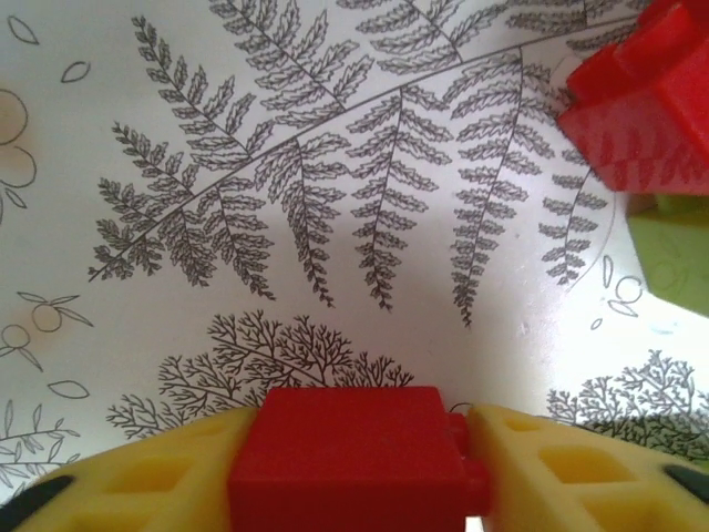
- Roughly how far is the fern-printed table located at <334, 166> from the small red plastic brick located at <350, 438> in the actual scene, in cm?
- About 5.3 cm apart.
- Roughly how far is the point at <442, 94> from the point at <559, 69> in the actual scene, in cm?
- About 2.3 cm apart.
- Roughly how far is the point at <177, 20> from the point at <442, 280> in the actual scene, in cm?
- About 7.5 cm apart.
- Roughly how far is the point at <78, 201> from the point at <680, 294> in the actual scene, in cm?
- About 12.4 cm apart.
